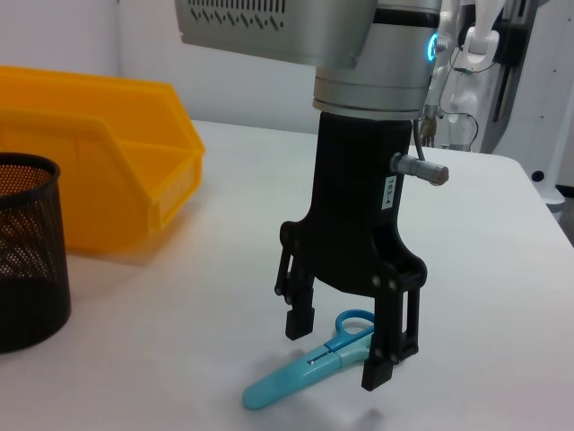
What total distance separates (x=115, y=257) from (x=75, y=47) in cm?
39.8

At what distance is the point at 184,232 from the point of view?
512 millimetres

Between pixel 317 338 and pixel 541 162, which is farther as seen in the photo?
pixel 541 162

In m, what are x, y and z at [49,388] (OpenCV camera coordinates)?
(-0.134, 0.099, 0.320)

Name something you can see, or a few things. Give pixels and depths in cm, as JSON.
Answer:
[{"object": "scissors", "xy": [304, 370], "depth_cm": 33.8}]

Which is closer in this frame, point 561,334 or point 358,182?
point 358,182

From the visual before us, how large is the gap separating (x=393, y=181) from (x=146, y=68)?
0.698m

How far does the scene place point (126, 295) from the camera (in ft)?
1.347

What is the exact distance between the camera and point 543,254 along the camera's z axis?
525 mm

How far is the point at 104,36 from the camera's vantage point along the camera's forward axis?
0.810m

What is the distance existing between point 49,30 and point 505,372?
61.3cm

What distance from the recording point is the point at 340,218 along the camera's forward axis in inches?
10.97

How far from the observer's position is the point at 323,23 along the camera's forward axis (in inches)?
8.59

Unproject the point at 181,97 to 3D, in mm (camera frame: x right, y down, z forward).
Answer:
(-160, -194, 883)

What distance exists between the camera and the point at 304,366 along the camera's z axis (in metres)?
0.340

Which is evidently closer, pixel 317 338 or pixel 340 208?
pixel 340 208

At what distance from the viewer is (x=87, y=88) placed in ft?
1.729

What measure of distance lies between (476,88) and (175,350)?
1757mm
